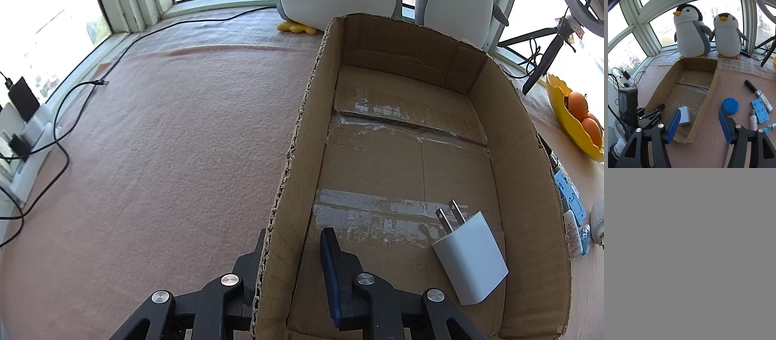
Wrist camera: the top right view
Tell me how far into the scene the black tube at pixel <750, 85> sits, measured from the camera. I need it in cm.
21.0
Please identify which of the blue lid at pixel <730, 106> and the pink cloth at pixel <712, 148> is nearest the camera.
pink cloth
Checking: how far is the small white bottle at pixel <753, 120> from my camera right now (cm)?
14.5
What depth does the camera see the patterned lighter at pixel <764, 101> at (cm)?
16.5
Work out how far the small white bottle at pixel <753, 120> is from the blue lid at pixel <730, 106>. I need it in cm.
8.0
